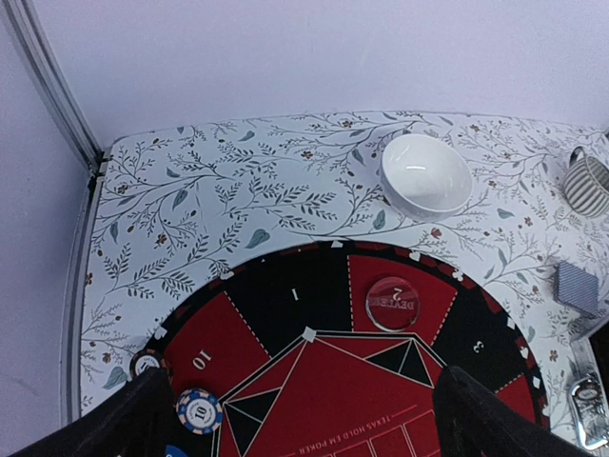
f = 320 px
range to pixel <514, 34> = 37.1 centimetres
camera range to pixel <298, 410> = 27.5 centimetres
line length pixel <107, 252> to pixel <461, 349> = 42.7 centimetres
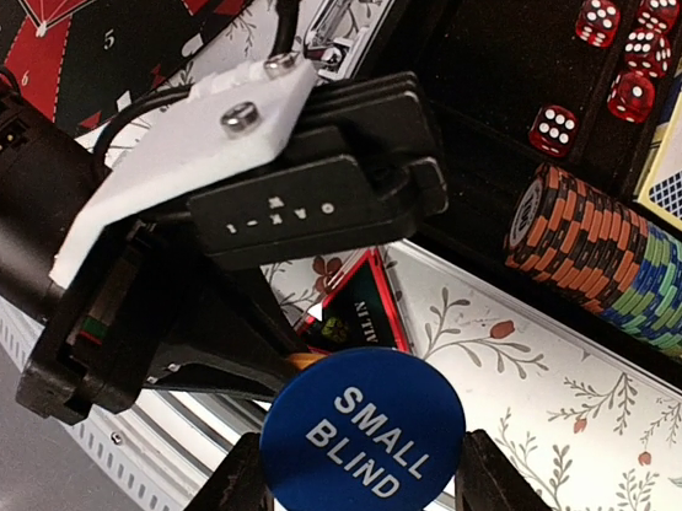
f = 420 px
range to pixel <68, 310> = 8.5 centimetres
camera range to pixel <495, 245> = 15.3 centimetres
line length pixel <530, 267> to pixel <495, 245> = 2.6 centimetres
